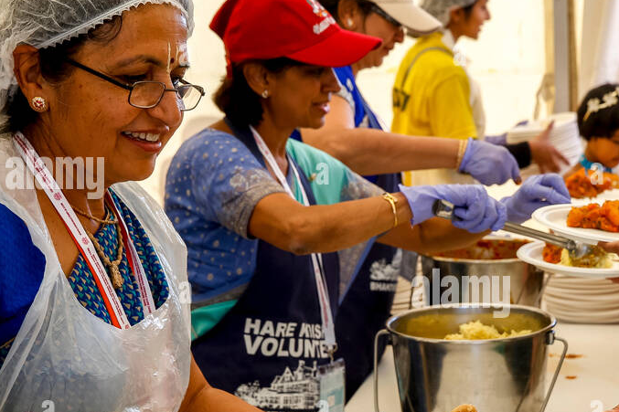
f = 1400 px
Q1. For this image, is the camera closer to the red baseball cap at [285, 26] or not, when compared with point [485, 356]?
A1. no

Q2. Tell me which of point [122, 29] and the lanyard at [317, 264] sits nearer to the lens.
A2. Point [122, 29] is in front.

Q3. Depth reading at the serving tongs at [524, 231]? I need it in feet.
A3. About 7.2 ft.

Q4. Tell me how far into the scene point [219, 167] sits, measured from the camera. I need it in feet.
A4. That's 6.9 ft.

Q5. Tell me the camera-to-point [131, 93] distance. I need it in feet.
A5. It's 4.8 ft away.

